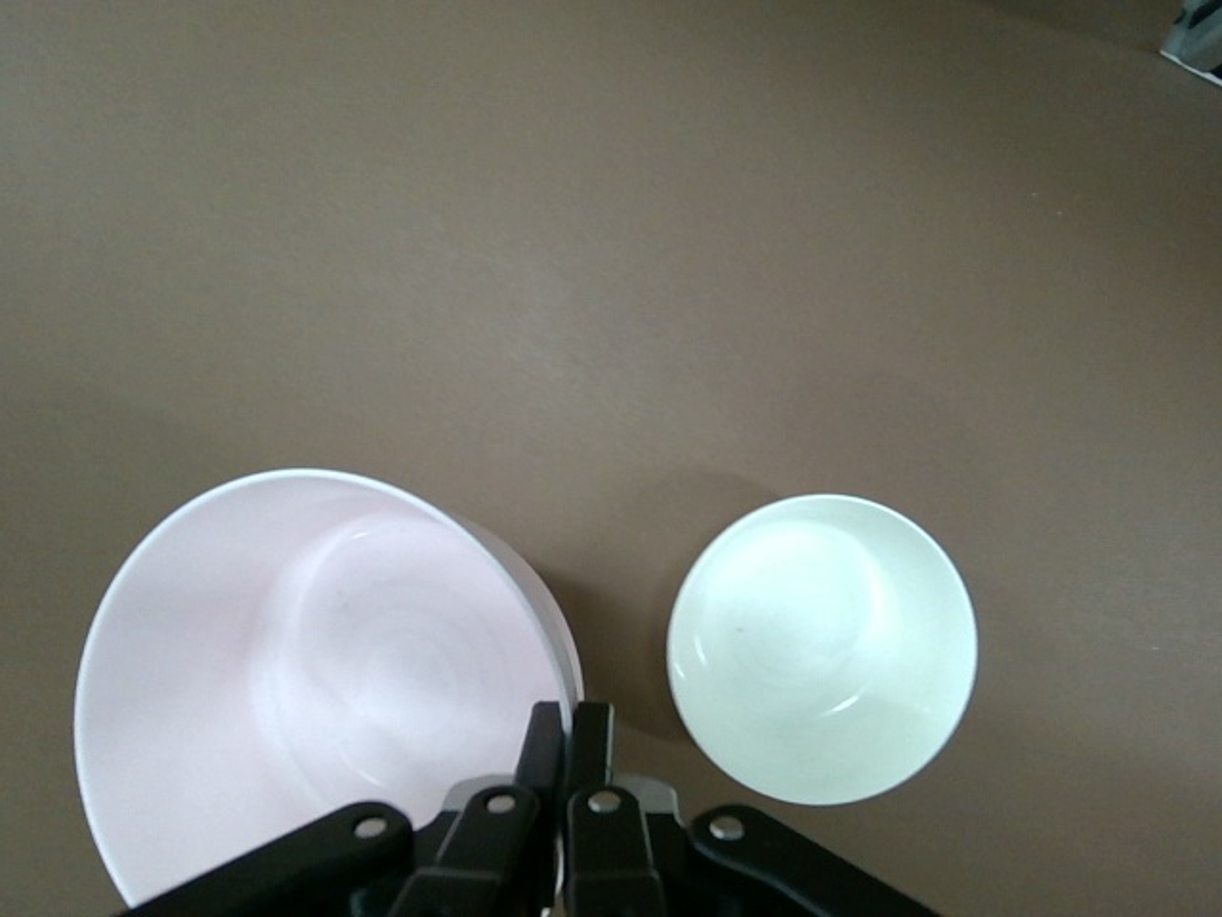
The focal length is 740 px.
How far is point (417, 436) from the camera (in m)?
0.317
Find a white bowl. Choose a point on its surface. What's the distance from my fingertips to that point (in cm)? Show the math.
Where the fingertips would meet: pixel (570, 746), depth ~ 16.4 cm
White bowl: pixel (821, 640), depth ~ 31.3 cm
Forward = object depth - fingertip depth = 31.3 - 16.4 = 14.9 cm
Right of the fingertips ~ 9.7 cm
Down from the fingertips ~ 1.1 cm
Total distance = sqrt(forward**2 + right**2 + down**2) = sqrt(14.9**2 + 9.7**2 + 1.1**2) = 17.8 cm
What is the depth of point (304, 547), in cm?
17.7
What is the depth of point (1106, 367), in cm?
33.0
